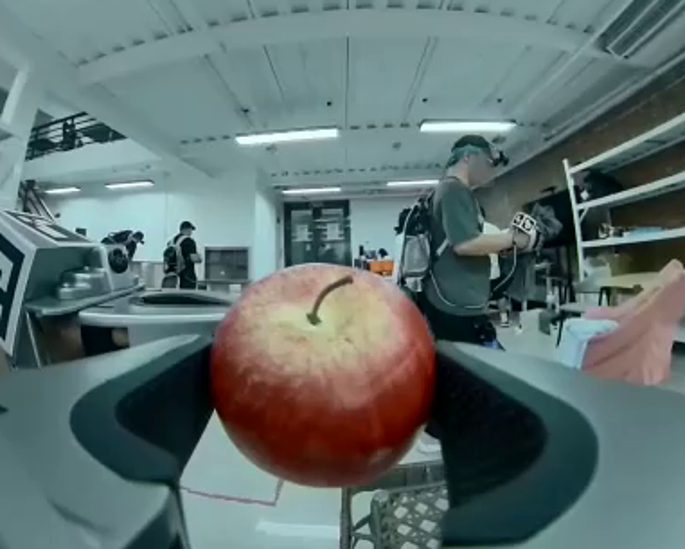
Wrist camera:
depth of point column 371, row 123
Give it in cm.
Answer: 308.7 centimetres
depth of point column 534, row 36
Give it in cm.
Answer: 130.5 centimetres
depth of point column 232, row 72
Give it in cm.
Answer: 187.4 centimetres
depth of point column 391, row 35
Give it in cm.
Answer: 136.0 centimetres
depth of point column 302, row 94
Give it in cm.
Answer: 234.6 centimetres
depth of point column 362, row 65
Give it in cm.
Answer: 193.6 centimetres
